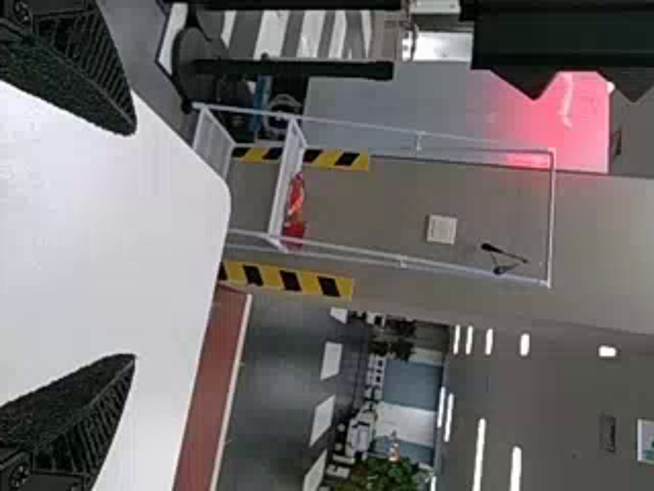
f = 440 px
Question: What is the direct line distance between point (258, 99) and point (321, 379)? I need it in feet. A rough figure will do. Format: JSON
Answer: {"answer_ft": 16}

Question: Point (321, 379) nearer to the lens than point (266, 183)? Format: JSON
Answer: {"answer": false}

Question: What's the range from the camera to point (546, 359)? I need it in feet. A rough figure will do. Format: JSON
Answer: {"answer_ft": 17}

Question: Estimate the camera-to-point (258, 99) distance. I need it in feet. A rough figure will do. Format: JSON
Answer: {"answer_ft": 8}

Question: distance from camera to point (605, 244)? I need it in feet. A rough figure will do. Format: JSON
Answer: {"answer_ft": 6}

